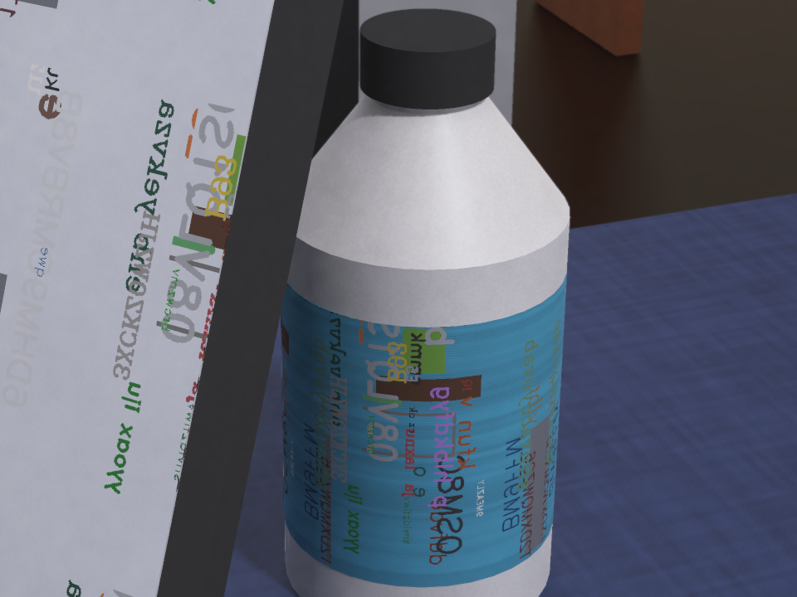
Depth reading at the bottle located at (423,333)? Tell me briefly.
Approximately 0.421 m.
Is it the case that pixel (75,483) is closer to the camera than pixel (373,537)? Reply YES or NO.
YES
Is the distance from the camera to pixel (486,80) greater than the distance to pixel (148,430)? Reply YES or NO.
YES
depth of pixel (183,279)
Tell me briefly.
The depth is 0.343 m.
Say the depth of pixel (456,575). Tell me briefly.
The depth is 0.451 m.
